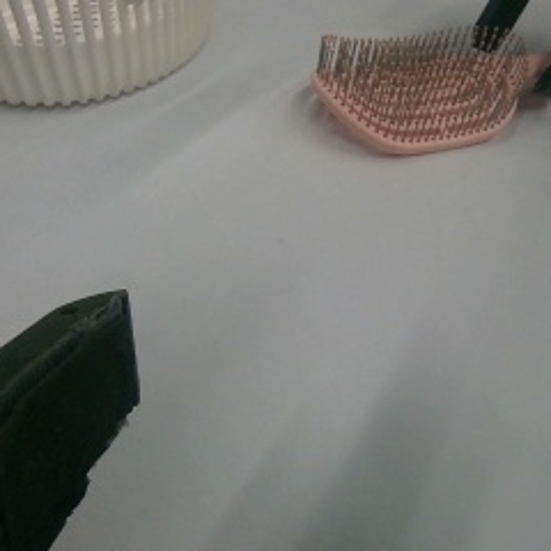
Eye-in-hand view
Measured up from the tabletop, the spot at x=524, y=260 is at 0 millimeters.
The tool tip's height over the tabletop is 60 millimeters.
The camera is 150 millimeters above the tabletop.
